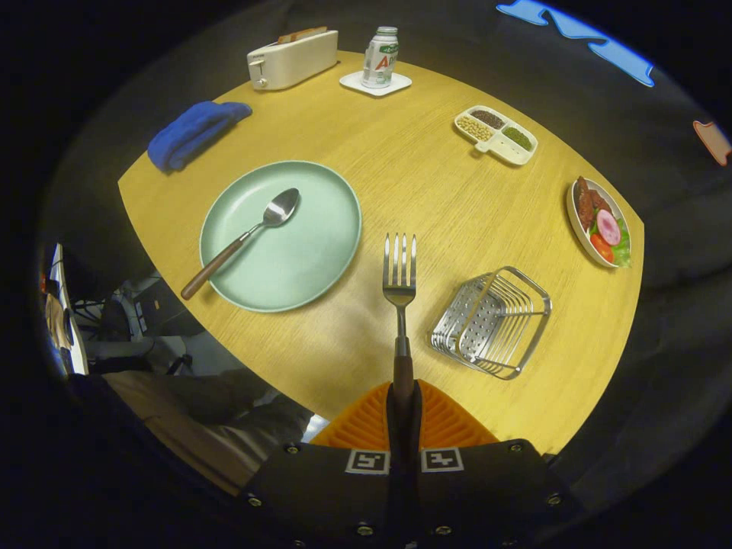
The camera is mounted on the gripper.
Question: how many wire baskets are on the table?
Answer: just one

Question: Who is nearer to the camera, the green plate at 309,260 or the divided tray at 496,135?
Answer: the green plate

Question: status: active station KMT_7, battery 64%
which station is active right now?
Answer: the active station is KMT_7.

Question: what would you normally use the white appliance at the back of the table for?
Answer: it's a toaster, so it's for toasting slices of bread.

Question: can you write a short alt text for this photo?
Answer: a gripper holds a fork over a wooden table set with a plate, a wire basket, a toaster and some food.

